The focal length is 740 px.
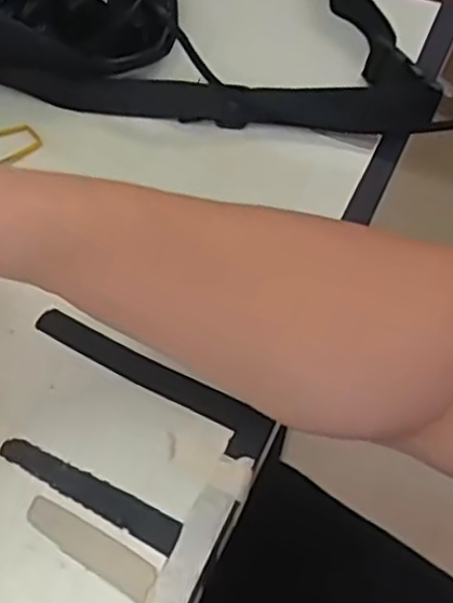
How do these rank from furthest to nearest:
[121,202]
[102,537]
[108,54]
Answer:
[108,54], [102,537], [121,202]

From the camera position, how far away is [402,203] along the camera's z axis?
4.753ft

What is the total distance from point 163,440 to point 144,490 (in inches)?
0.94

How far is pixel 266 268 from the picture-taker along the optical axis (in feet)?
1.024

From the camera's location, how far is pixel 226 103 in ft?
1.458

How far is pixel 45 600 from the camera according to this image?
0.993 feet

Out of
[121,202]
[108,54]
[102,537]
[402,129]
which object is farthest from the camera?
[108,54]

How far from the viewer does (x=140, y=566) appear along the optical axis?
0.311 metres

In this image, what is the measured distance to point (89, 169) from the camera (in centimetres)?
43.9

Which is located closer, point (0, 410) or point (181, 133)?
point (0, 410)

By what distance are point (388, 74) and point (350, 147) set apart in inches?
2.02

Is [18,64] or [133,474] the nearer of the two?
[133,474]

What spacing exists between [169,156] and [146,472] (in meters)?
0.201

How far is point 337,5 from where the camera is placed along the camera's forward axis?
508 millimetres

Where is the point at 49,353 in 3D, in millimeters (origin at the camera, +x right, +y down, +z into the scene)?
(-88, 26, 362)

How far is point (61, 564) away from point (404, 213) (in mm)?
1250

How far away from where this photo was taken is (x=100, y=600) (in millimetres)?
304

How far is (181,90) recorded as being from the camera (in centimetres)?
45.3

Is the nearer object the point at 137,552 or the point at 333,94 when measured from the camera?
the point at 137,552

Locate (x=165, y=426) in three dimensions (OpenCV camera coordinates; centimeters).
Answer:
(-2.8, 5.7, 34.6)

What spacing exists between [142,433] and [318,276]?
108 mm

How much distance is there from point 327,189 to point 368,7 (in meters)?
0.139

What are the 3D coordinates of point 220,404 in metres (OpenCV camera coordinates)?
(-0.004, 0.046, 0.343)
